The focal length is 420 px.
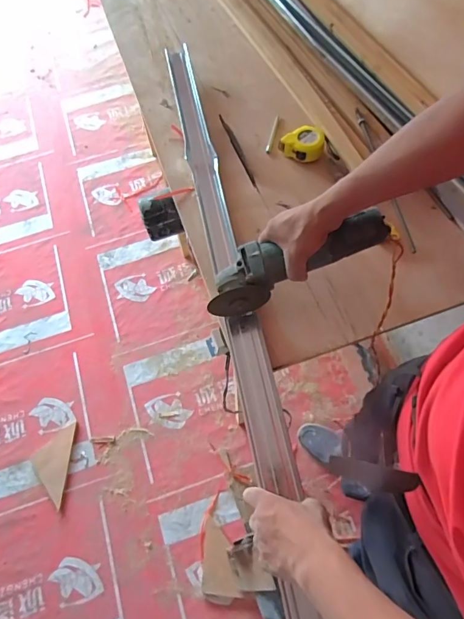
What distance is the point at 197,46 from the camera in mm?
1073

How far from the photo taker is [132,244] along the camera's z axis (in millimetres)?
1857

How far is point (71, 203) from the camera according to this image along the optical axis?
201.6 centimetres

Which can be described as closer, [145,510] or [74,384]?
[145,510]

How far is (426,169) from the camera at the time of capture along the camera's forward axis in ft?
1.505

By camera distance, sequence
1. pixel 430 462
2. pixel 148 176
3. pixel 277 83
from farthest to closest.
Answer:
1. pixel 148 176
2. pixel 277 83
3. pixel 430 462

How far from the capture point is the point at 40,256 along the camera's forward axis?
1.862 meters

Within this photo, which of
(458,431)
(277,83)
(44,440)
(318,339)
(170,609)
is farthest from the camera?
(44,440)

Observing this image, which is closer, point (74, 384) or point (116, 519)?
point (116, 519)

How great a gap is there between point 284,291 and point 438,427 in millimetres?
366

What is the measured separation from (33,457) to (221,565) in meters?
0.721

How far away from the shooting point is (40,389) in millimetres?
1578

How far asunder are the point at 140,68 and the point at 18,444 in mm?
1296

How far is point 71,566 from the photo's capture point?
4.389 ft

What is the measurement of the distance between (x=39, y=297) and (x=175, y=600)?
1.206 m

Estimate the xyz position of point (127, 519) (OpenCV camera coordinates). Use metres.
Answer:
(-0.342, 0.677, 1.390)

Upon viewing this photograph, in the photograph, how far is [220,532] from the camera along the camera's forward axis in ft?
4.512

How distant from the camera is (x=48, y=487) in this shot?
141.4cm

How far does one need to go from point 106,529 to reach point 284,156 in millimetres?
1268

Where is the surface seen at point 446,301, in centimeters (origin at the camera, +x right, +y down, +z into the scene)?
(35.0, -1.6, 70.6)

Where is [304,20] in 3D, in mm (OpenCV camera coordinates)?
(187, -745, 1042)

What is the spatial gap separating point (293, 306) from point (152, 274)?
1182 mm
